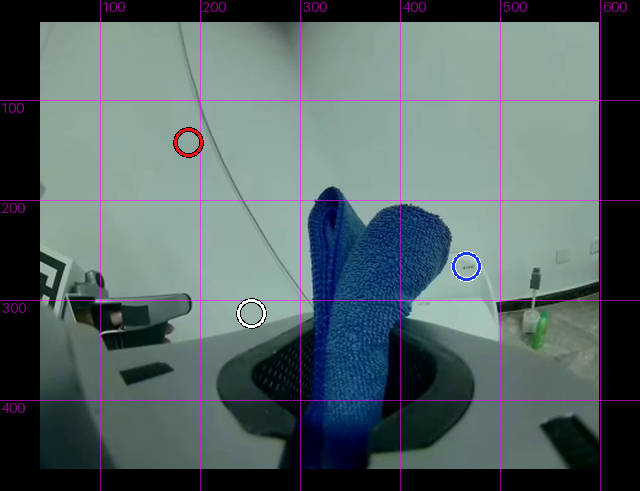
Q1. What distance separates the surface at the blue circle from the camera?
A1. ~68.3 cm.

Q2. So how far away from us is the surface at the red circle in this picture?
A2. ~57.8 cm.

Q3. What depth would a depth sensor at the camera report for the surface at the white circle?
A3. ~70.0 cm.

